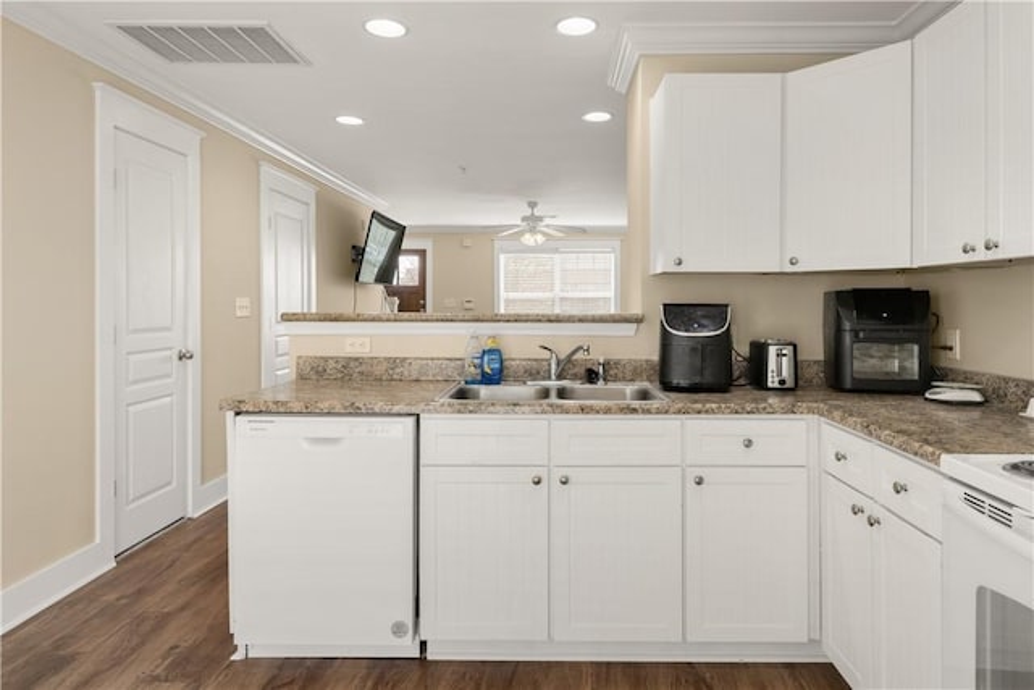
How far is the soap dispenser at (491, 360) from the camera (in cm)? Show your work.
Opposite edges: (491, 336), (491, 384)
True size ≈ 20.1 cm
Size in pixels = 384 - 336 = 48 px
Focal length ≈ 640 px
Distance = focal length · true size / size in pixels = 640 · 20.1 / 48 = 268.0 cm
